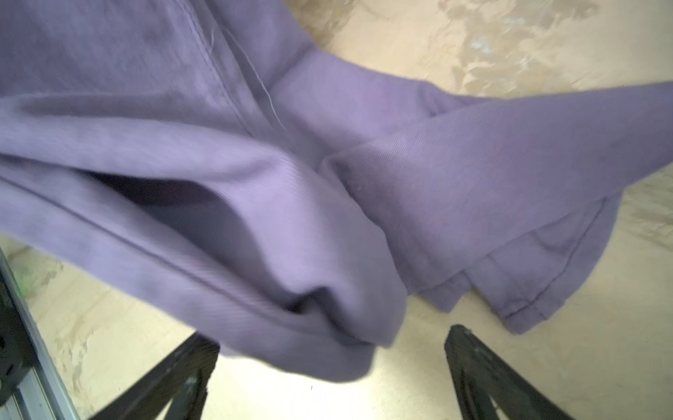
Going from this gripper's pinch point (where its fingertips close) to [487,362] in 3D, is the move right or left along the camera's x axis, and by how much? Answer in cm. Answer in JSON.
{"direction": "right", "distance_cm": 4.8}

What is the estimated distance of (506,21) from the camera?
21.4cm

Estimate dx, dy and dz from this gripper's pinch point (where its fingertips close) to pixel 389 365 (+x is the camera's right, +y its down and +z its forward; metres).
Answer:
(0.039, 0.051, 0.068)

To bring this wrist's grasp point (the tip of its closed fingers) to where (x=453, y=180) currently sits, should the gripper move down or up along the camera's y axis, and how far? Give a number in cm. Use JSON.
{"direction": "up", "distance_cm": 6.9}

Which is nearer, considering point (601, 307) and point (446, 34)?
point (601, 307)

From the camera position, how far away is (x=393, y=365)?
162mm

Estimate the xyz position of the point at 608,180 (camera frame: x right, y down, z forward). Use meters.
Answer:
(0.180, -0.017, 0.154)

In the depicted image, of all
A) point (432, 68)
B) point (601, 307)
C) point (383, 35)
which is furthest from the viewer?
point (383, 35)

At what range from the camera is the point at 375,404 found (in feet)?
0.522

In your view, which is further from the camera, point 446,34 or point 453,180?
point 446,34

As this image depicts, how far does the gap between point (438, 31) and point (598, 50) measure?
12.4cm

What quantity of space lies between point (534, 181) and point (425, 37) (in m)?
0.161

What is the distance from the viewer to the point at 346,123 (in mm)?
218

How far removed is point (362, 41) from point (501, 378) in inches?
10.96

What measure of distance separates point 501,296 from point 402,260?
64 millimetres

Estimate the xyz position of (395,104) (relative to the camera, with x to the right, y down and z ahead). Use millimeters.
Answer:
(57, -87, 212)

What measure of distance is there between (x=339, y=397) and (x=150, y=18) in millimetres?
252

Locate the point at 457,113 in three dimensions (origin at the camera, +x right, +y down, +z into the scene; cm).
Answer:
(9.7, -6.8, 18.2)

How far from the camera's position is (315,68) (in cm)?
24.3

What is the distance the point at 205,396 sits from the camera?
0.289 ft

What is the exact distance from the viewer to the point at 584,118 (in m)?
0.166

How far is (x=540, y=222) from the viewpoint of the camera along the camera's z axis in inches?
6.14

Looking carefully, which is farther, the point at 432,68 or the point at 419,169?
the point at 432,68

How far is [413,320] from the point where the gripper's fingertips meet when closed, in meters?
0.094

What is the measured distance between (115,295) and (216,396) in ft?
0.499

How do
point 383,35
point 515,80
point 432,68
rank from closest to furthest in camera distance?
point 515,80, point 432,68, point 383,35

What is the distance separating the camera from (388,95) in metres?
0.217
